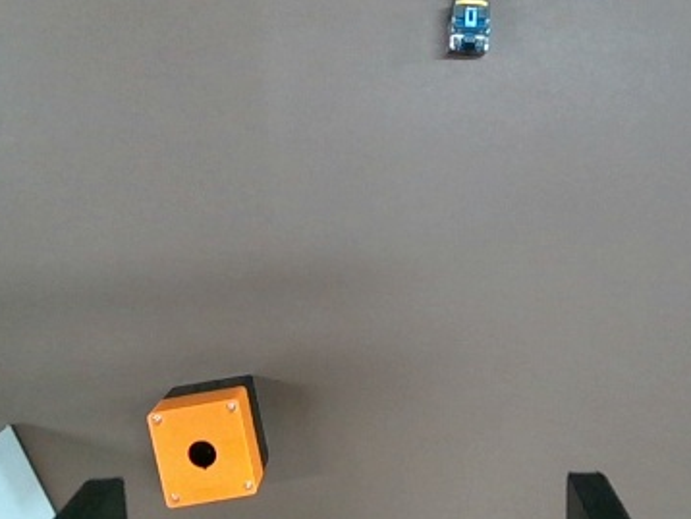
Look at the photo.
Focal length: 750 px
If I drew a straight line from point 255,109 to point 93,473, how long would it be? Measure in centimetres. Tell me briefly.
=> The direct distance between point 255,109 and point 93,473 works out to 35 cm.
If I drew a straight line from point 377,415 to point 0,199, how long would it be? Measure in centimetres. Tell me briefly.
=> The direct distance between point 377,415 and point 0,199 works out to 36 cm.
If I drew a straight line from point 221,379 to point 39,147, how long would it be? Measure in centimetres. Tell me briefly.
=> The direct distance between point 221,379 and point 39,147 works out to 24 cm.
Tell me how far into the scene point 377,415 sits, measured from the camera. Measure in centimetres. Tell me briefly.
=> Relative to the camera, point 377,415 sits at a depth of 65 cm.
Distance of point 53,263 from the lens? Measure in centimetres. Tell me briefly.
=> Point 53,263 sits 64 cm from the camera.
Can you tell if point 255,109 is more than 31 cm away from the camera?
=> Yep
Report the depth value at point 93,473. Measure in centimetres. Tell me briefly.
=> Point 93,473 is at a depth of 67 cm.
